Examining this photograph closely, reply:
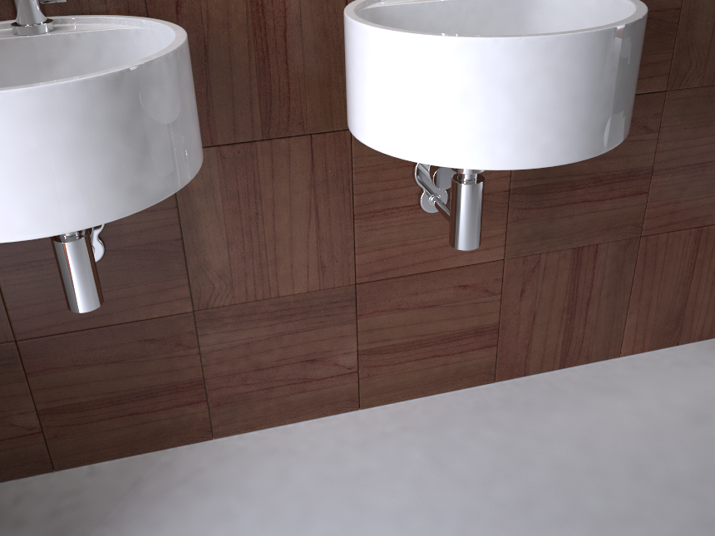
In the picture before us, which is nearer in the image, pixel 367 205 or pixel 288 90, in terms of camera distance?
pixel 288 90

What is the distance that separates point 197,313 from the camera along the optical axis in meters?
1.38

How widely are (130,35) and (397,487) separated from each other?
93cm

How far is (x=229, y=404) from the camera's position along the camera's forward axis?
4.92 feet

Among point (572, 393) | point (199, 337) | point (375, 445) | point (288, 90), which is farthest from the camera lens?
point (572, 393)

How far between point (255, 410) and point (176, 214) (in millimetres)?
473

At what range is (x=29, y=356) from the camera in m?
1.33

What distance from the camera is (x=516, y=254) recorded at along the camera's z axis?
1.52 metres

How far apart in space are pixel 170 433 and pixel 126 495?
0.48 ft

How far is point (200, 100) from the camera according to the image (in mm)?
1193

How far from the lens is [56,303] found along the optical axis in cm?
129

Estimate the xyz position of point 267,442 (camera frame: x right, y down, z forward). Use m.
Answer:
(-0.19, 0.36, 1.53)

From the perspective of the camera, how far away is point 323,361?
1.52 meters

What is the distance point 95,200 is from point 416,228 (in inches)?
28.9

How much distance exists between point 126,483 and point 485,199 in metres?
0.89

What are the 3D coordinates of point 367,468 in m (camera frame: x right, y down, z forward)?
(0.02, 0.39, 1.46)

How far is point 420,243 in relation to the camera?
4.73 ft

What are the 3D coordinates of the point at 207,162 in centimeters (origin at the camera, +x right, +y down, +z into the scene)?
(-26, -18, 125)

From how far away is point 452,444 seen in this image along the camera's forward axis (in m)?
1.51

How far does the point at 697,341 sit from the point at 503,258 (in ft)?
2.03

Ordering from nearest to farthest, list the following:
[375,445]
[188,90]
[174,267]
[188,90], [174,267], [375,445]

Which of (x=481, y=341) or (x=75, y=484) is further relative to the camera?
(x=481, y=341)

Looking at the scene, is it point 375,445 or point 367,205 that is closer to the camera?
point 367,205
